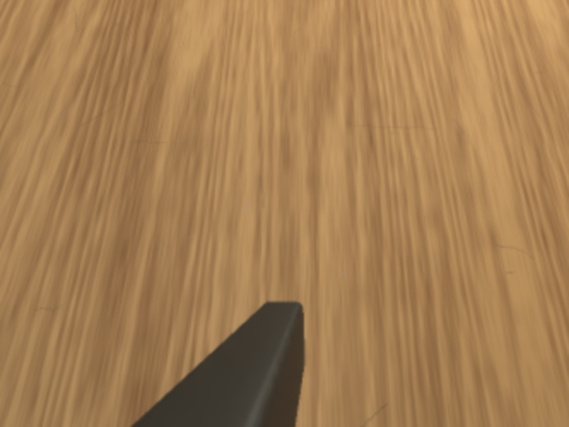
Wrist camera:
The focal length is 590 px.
(1) Give the depth of the point at (407, 154) relative to the camera. Measure in mm.
Solution: 180 millimetres
(2) Which of the point at (99, 67) and the point at (62, 407) is the camera farther from?
Solution: The point at (99, 67)
(3) camera to the point at (289, 180) distance pls
Measure in mm.
Solution: 179 millimetres
(4) Between the point at (289, 180) and the point at (407, 154), what's the distance in mm?
Solution: 37 millimetres
(5) How far into the scene is the point at (108, 409), counting from the camera in mm?
Solution: 151 millimetres
(6) Guess how far the point at (533, 390) is from the lens. Measure in mm.
Solution: 142 millimetres
(7) How far from the camera would you say the point at (554, 306) is in mm?
Solution: 152 millimetres
